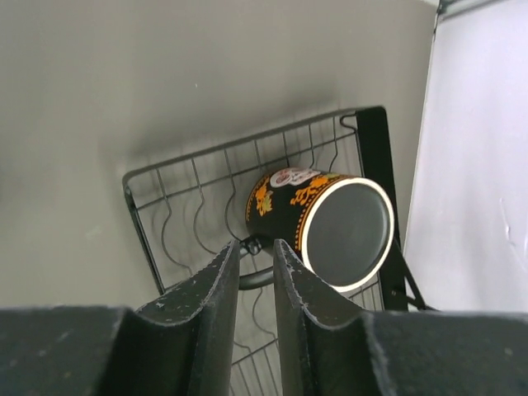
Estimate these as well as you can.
Identify the dark mug and give its position relative to the camera as x, y, z in inches, using the axes x right, y down, z forward. 2.3, 0.6, 10.6
